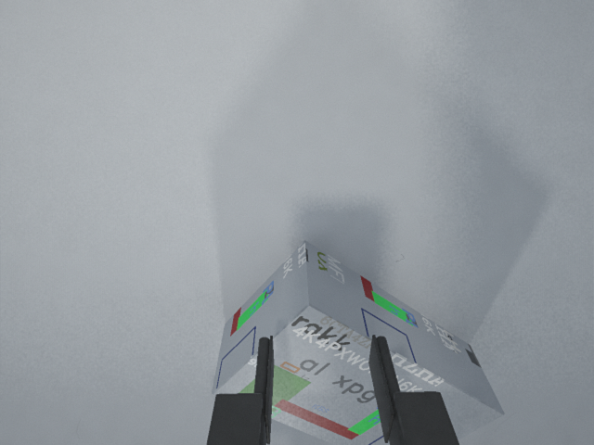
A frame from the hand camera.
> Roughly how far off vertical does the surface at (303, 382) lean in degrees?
90
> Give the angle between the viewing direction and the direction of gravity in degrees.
32
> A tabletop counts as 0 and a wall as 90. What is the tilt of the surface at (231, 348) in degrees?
90
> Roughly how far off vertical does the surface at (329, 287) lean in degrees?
0
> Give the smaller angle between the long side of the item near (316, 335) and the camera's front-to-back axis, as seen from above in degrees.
50
